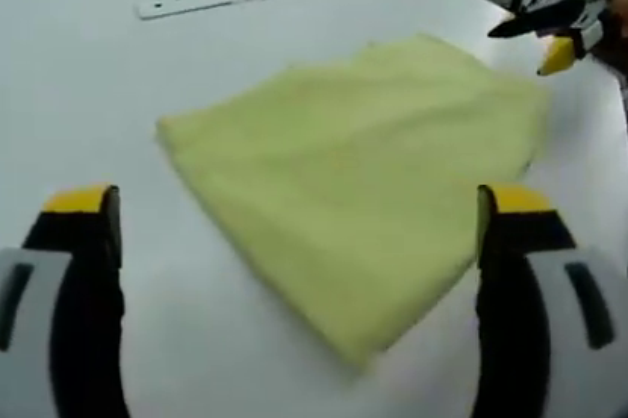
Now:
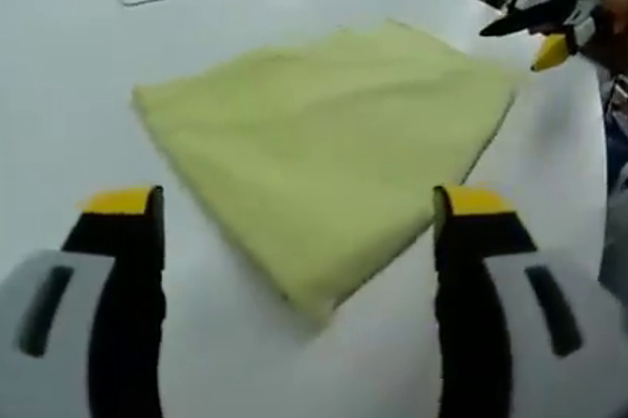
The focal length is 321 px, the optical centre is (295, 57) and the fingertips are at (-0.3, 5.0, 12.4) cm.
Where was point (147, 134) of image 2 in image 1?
[174, 172]
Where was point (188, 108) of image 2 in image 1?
[215, 142]
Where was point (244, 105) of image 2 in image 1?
[276, 137]
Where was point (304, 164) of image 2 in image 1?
[344, 205]
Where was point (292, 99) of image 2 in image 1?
[324, 127]
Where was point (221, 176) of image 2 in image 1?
[259, 222]
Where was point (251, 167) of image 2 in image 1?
[290, 210]
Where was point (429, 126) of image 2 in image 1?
[467, 155]
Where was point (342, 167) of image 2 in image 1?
[383, 207]
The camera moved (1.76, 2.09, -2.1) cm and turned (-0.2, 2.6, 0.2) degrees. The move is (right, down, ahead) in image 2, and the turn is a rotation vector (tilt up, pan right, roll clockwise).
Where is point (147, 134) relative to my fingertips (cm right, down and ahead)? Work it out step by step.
In image 1: (174, 172)
Lens distortion: too large to triangulate
Estimated depth ≈ 21.1 cm
Right of the camera ≈ -10.8 cm
Down from the camera ≈ 5.5 cm
Offset = (right, down, depth) - fingertips = (-10.8, 5.5, 21.1) - (-0.3, 5.0, 12.4) = (-10.5, 0.5, 8.7) cm
Between the fingers? no
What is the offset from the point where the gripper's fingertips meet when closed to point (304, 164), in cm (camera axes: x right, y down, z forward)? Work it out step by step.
In image 1: (344, 205)
Lens distortion: too large to triangulate
Estimated depth ≈ 20.8 cm
Right of the camera ≈ 0.6 cm
Down from the camera ≈ 7.2 cm
Offset = (right, down, depth) - fingertips = (0.6, 7.2, 20.8) - (-0.3, 5.0, 12.4) = (0.9, 2.2, 8.4) cm
Between the fingers? no
